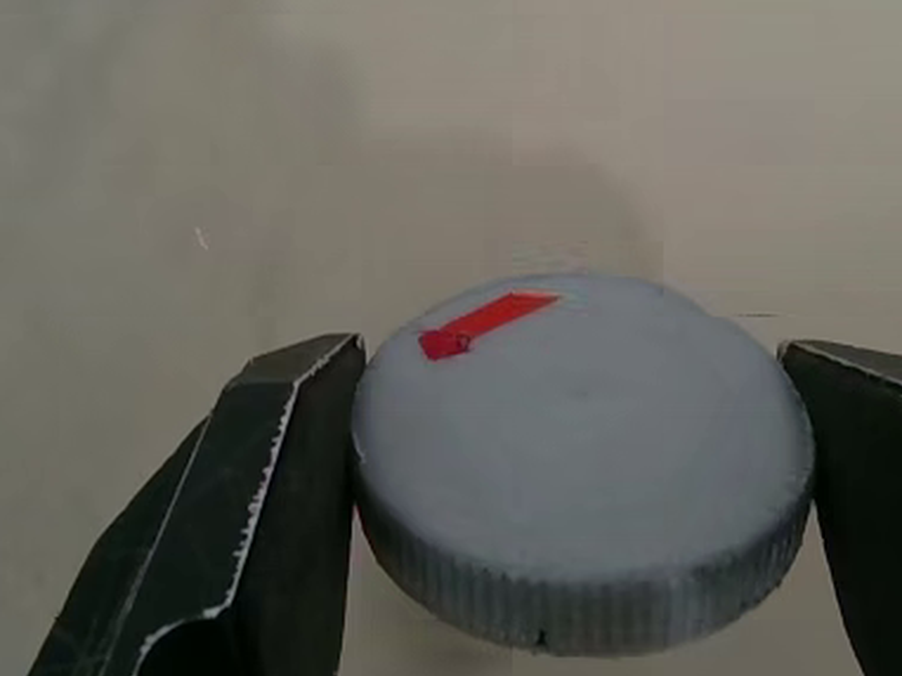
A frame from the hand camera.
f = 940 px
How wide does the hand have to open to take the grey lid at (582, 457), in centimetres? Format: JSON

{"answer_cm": 4.1}

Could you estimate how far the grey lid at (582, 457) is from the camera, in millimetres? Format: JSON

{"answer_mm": 84}

